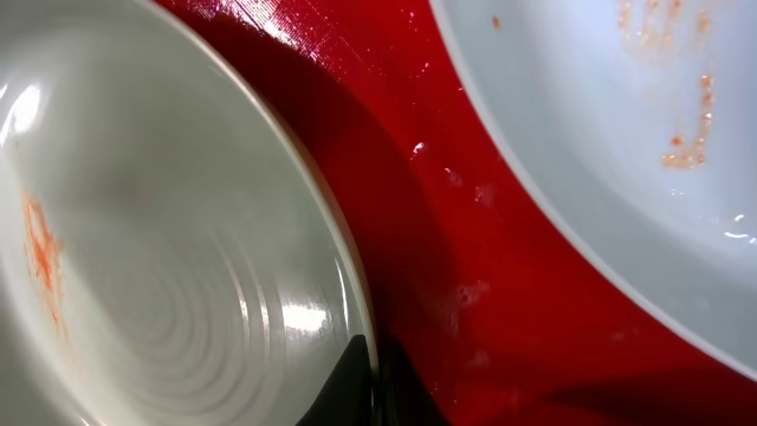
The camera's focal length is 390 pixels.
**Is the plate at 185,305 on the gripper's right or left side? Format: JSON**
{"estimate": "left"}

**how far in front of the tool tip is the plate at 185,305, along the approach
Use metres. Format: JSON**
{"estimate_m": 0.023}

